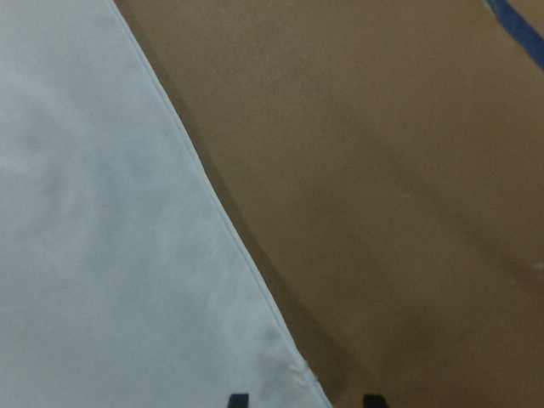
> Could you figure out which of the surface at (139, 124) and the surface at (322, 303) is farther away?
surface at (139, 124)
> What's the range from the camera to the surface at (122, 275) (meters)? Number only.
0.18
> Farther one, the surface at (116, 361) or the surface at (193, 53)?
surface at (193, 53)
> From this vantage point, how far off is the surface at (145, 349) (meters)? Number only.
0.18
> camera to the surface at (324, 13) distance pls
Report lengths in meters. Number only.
0.20
